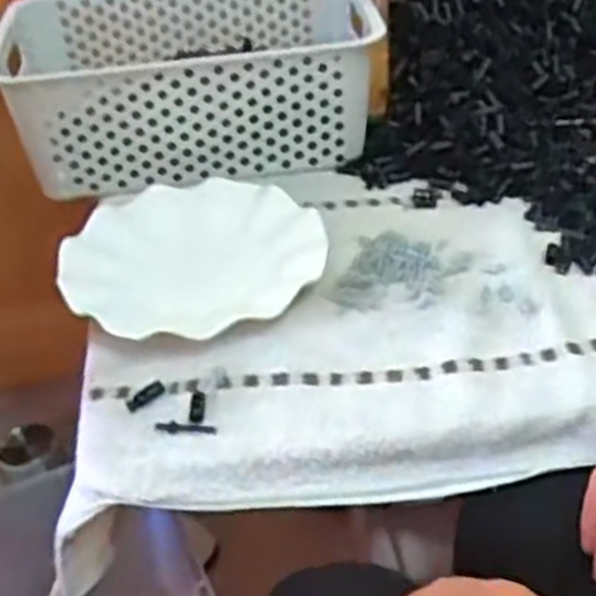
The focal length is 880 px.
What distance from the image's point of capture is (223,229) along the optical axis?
25.96 inches

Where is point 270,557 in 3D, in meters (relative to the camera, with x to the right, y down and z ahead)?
(-0.025, 0.231, 0.777)

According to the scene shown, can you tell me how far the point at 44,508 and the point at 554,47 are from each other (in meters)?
0.589

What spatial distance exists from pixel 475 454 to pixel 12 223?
33.60 inches

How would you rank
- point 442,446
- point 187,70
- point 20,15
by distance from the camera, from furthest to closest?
1. point 20,15
2. point 187,70
3. point 442,446

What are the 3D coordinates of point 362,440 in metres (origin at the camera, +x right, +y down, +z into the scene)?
(0.037, 0.081, 0.497)

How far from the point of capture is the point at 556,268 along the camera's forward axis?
613 millimetres

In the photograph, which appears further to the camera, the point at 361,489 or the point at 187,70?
the point at 187,70

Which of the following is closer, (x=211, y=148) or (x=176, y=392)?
(x=176, y=392)

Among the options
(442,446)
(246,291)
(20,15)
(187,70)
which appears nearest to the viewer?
(442,446)

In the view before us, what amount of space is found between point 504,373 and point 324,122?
274 mm

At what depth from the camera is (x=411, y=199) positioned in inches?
27.39

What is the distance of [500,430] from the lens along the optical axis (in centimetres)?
50.5

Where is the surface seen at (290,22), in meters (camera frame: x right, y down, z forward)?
(-0.007, -0.261, 0.843)

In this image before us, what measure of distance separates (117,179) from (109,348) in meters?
0.209

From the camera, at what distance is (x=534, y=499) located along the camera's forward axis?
0.516 meters

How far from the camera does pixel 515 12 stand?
31.62 inches

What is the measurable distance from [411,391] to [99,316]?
0.663 feet

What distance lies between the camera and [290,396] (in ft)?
1.726

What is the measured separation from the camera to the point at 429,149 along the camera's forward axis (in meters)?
0.707

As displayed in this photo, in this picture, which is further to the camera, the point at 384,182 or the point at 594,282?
the point at 384,182

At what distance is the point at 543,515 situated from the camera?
509 millimetres

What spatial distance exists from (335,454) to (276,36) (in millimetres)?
487
